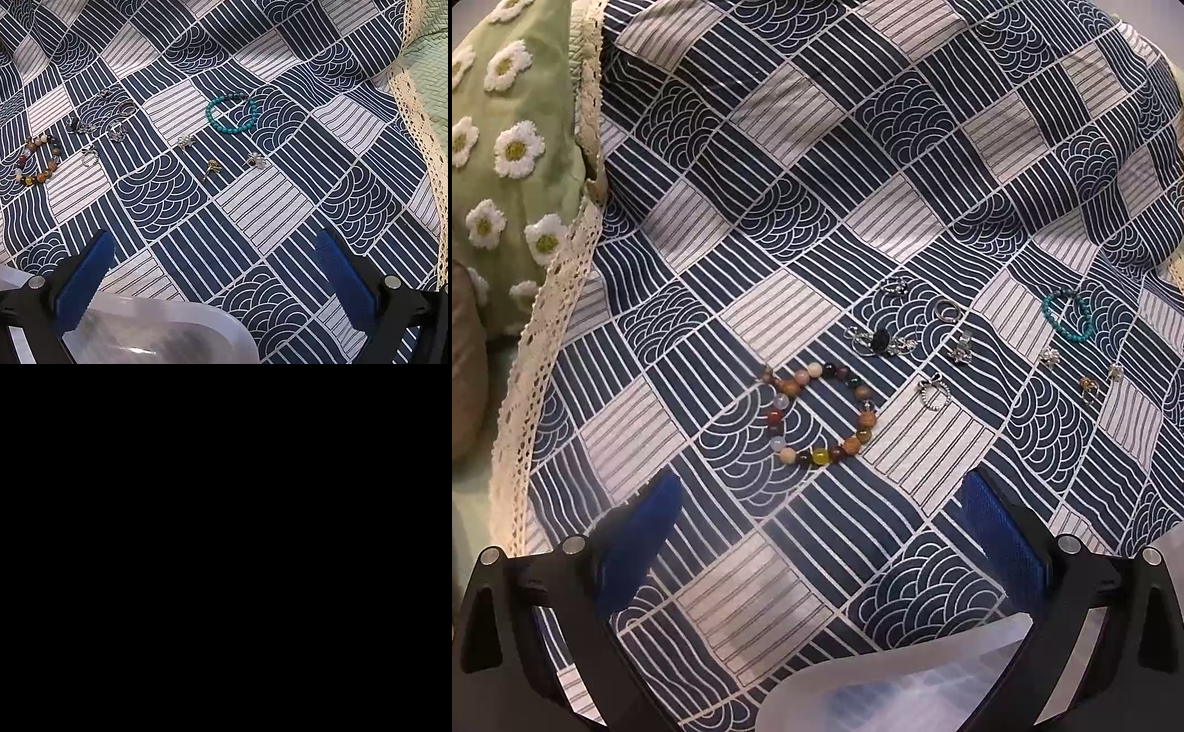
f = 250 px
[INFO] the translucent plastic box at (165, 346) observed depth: 177 mm
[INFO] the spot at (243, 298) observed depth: 199 mm
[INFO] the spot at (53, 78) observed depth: 310 mm
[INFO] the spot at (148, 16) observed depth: 277 mm
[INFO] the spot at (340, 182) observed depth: 241 mm
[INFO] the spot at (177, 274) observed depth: 206 mm
